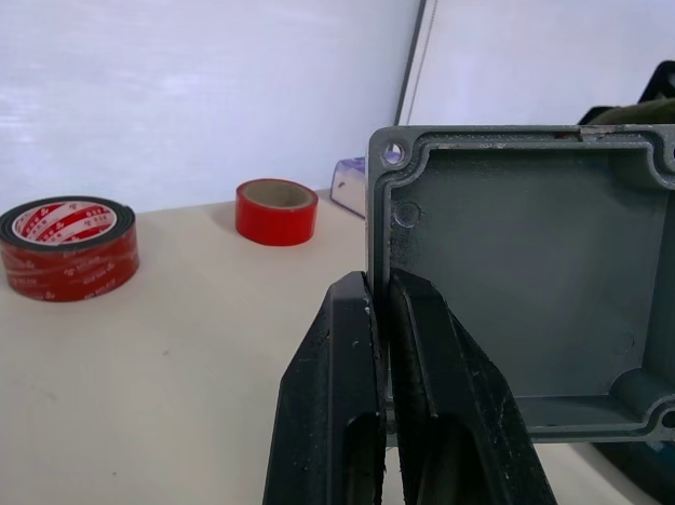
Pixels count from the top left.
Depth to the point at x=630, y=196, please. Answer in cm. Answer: 10.5 cm or so.
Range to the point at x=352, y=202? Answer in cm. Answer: I'd say 60.2 cm.
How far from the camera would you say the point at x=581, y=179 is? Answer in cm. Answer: Roughly 10.4 cm from the viewpoint.
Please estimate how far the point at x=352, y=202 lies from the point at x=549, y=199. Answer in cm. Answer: 50.1 cm
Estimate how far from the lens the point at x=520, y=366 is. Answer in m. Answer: Roughly 0.112 m from the viewpoint.
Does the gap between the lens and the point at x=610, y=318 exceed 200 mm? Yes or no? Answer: no
